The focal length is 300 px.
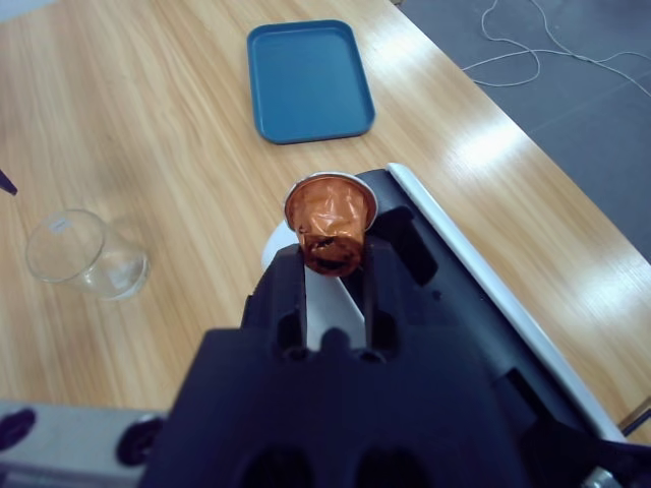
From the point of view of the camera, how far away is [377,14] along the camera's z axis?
52.6cm

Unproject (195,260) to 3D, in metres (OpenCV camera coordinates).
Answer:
(-0.164, 0.003, 0.357)

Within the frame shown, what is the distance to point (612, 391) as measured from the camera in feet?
1.044

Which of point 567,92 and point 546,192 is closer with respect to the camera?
point 546,192

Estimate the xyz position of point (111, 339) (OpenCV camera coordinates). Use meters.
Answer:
(-0.239, 0.087, 0.322)

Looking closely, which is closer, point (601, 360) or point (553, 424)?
point (553, 424)

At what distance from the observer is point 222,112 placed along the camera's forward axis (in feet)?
1.441

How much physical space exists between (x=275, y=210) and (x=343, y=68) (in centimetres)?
27.0

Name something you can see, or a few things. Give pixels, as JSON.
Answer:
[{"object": "coffee capsule", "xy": [328, 225]}]

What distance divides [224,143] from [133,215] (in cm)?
15.0

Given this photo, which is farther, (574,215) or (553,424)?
(574,215)

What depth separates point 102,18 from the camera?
1.661 ft

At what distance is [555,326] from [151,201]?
510mm

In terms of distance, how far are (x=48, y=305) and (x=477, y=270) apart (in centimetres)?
43.5

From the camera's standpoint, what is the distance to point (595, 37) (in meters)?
1.722

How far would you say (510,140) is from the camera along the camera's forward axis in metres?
0.436

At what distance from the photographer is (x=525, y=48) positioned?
5.375 feet

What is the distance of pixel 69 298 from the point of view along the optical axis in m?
0.336
